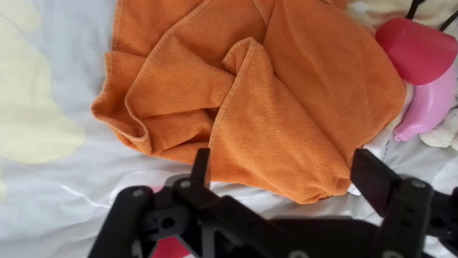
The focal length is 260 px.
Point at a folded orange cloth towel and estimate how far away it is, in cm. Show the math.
Location: (250, 104)
Endpoints: (111, 49), (393, 119)
Size in pixels = sqrt((393 - 111)^2 + (119 - 49)^2) = 291 px
True size: about 39.1 cm
Distance = focal length * true size / size in pixels = 260 * 39.1 / 291 = 34.9 cm
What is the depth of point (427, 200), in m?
0.102
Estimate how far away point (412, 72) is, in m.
0.360
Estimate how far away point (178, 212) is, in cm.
11.0
